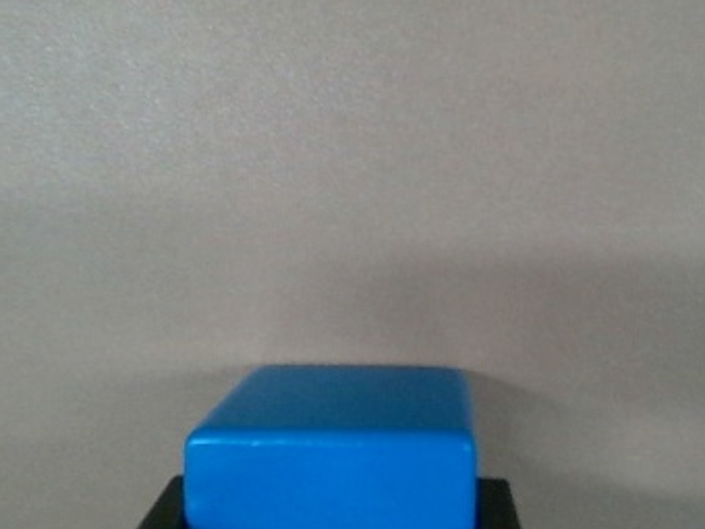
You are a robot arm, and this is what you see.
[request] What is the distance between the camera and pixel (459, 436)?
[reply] 13.4 centimetres
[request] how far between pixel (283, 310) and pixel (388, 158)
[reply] 4.1 centimetres
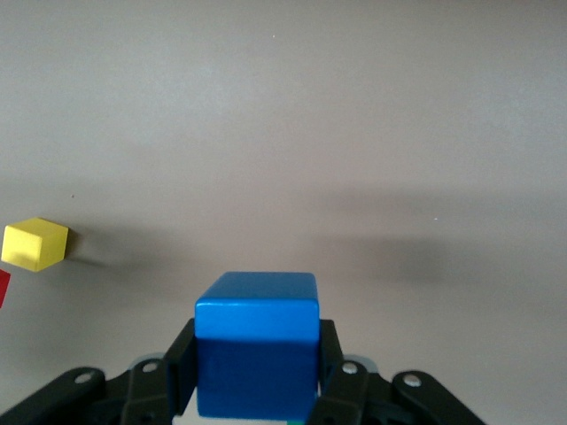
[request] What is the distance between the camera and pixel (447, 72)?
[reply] 38.3 centimetres
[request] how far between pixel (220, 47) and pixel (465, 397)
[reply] 56.0 centimetres
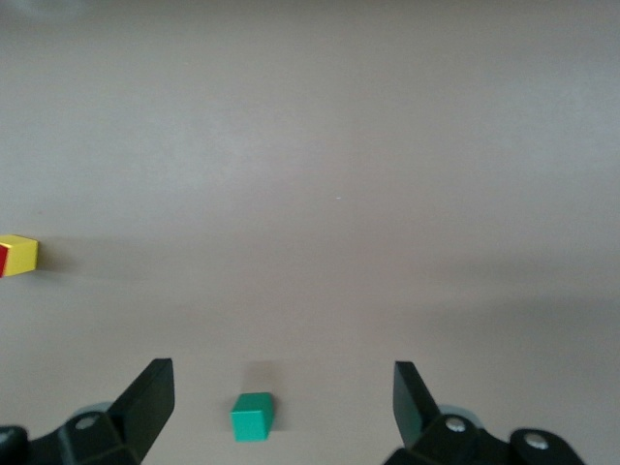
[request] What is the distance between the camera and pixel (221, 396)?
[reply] 59.5 centimetres
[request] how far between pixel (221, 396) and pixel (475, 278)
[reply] 42.9 centimetres
